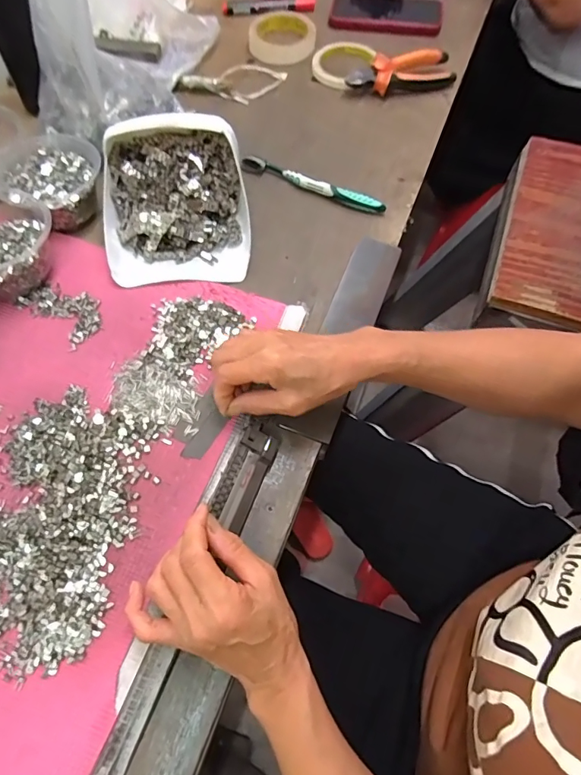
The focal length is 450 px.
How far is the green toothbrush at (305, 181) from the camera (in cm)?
54.0
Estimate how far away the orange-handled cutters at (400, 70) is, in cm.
60.8
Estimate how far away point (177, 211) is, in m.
0.441
